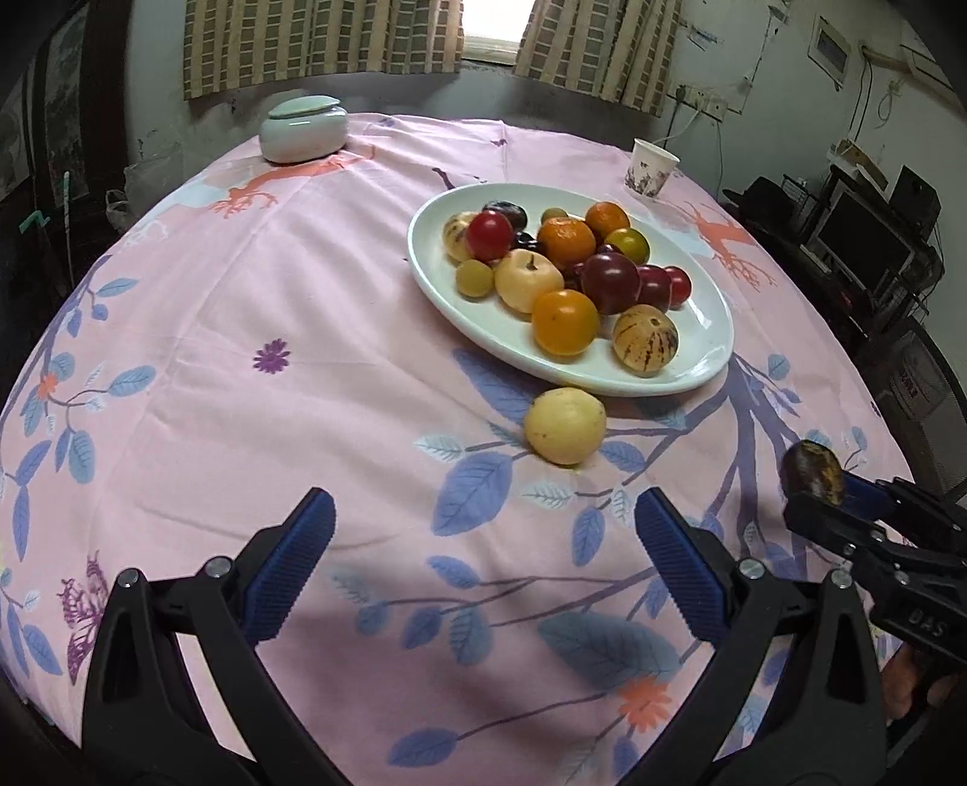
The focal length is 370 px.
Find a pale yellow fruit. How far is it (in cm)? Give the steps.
Pixel: (565, 421)
Edge pixels: (532, 404), (599, 446)
Apparent size = √((599 - 532)² + (446 - 404)²) = 79 px
True size ≈ 3.7 cm
Distance = focal length · true size / apparent size = 370 · 3.7 / 79 = 17.3 cm
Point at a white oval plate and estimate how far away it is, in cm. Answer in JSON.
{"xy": [706, 334], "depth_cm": 24.7}
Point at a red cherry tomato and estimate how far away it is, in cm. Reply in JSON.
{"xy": [488, 233], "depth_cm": 21.8}
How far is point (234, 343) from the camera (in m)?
0.196
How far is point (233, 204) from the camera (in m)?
0.311
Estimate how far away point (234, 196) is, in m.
0.327
